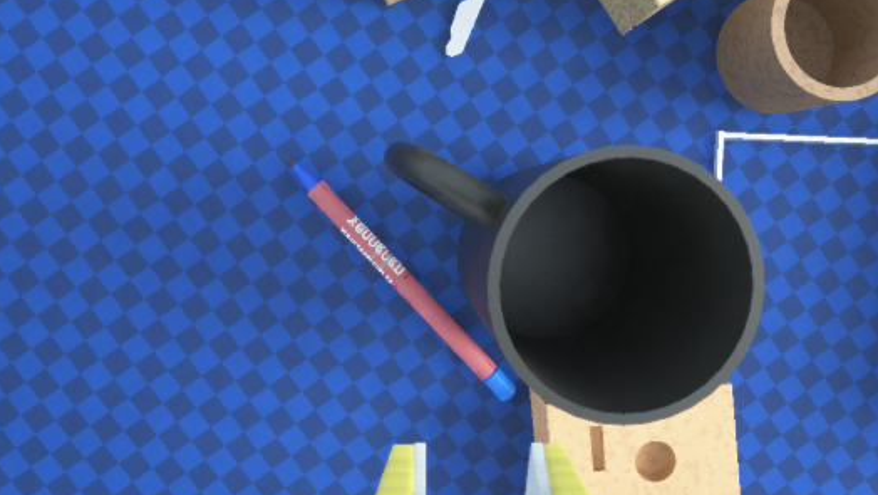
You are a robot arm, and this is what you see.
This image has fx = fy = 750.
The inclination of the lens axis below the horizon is 86 deg.
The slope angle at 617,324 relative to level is 90 deg.
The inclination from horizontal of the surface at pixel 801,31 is 0 deg.
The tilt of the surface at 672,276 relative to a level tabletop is 90 deg.
